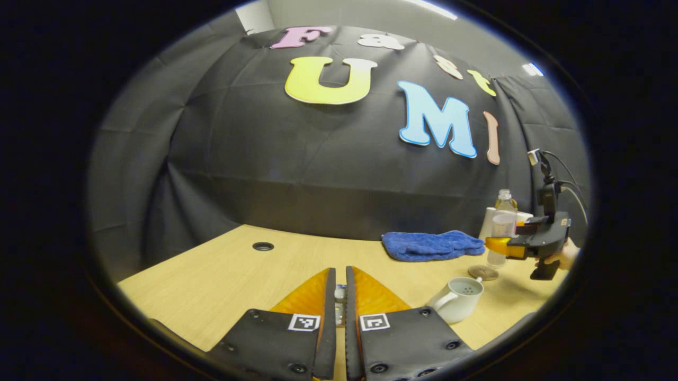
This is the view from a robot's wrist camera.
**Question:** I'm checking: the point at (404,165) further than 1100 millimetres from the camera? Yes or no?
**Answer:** no

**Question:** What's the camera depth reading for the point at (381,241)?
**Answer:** 572 millimetres

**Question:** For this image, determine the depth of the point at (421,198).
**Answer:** 552 millimetres

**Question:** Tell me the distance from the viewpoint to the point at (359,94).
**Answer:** 498 millimetres

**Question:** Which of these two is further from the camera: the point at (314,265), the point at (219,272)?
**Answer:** the point at (314,265)

